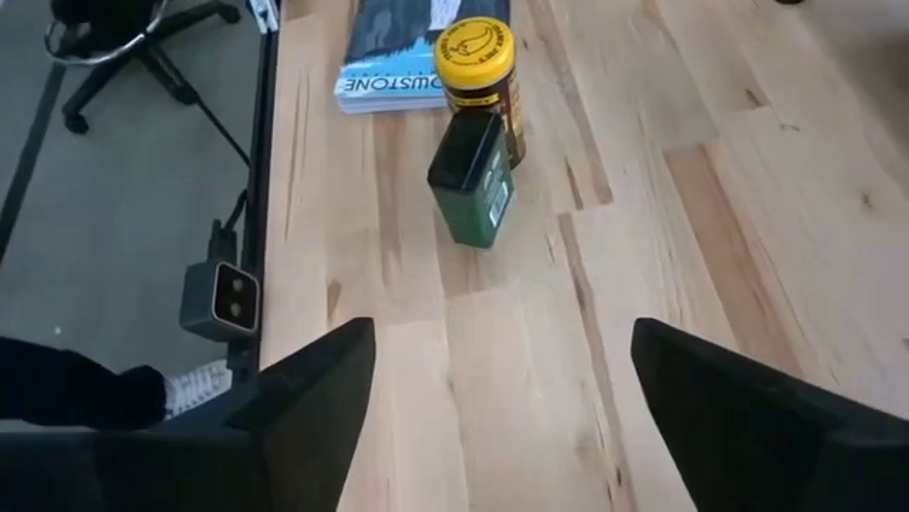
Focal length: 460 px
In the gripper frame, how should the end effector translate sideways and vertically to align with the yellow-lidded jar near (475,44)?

Move 4 millimeters to the left and 78 millimeters up.

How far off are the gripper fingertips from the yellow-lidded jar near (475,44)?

It's 216 millimeters.

